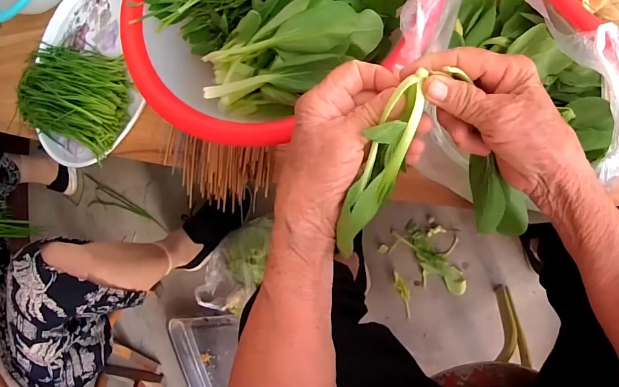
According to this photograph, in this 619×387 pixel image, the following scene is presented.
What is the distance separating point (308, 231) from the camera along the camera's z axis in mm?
261

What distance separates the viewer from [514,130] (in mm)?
207

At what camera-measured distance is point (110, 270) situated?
0.48 meters

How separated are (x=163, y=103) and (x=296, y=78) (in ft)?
0.48

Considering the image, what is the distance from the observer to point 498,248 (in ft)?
2.24

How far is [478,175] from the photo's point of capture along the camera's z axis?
27.6cm

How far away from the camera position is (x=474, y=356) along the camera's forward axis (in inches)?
27.33

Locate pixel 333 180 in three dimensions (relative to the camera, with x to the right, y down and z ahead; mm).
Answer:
(15, -8, 249)

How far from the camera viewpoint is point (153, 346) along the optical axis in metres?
0.92

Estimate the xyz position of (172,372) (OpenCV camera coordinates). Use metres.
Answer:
(-0.373, 0.458, 0.916)

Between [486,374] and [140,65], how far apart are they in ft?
1.83

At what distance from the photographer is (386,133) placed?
243 millimetres

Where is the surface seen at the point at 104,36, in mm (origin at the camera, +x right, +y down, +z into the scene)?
(-373, -253, 590)

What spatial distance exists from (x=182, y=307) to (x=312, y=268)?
28.86 inches

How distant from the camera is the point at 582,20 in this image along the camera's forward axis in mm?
282

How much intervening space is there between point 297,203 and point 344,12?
19.4cm

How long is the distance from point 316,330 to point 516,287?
1.811 feet
